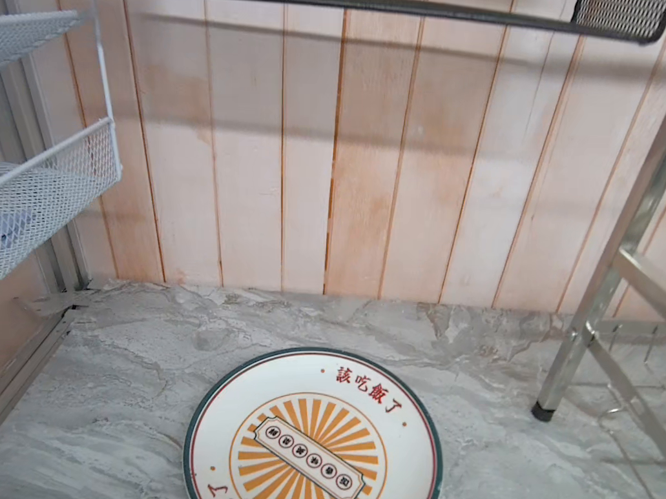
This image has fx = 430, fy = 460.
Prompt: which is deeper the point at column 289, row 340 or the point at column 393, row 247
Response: the point at column 393, row 247

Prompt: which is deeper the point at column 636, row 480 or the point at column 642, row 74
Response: the point at column 642, row 74

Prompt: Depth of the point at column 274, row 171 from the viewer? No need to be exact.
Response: 46 cm

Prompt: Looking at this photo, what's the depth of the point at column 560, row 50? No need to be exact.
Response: 41 cm

